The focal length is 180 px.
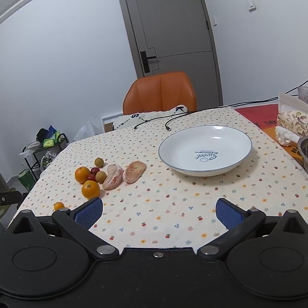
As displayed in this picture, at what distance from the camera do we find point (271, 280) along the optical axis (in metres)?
0.033

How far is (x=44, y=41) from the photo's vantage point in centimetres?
141.0

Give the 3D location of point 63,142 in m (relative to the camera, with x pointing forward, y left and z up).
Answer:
(1.878, 1.056, 0.140)

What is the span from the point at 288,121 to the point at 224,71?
144.5 cm

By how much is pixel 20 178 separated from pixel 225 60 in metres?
2.711

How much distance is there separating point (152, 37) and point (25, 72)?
1.540 m

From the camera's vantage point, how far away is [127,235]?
0.831 feet

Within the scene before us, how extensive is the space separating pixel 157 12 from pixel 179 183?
6.018ft

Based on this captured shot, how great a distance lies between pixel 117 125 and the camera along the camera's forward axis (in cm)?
106.7

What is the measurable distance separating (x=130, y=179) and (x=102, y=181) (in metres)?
0.073

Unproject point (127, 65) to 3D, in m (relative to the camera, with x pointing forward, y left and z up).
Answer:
(1.655, 0.279, 0.918)

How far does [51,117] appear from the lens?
1835mm

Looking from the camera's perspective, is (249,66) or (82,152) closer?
(82,152)

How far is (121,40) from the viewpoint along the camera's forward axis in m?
1.524

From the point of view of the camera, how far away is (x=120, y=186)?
0.373m

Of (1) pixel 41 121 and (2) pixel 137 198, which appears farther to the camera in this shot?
(1) pixel 41 121

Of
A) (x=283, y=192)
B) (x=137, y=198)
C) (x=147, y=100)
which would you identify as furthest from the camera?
(x=147, y=100)

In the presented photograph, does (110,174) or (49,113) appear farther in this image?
(49,113)

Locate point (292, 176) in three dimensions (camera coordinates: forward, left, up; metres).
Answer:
(0.260, -0.263, -0.042)

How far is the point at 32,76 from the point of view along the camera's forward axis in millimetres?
1585

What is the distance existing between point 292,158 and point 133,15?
1.866 m

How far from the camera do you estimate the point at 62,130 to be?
6.302 ft

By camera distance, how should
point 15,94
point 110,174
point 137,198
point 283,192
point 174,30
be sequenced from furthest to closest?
point 15,94 → point 174,30 → point 110,174 → point 137,198 → point 283,192
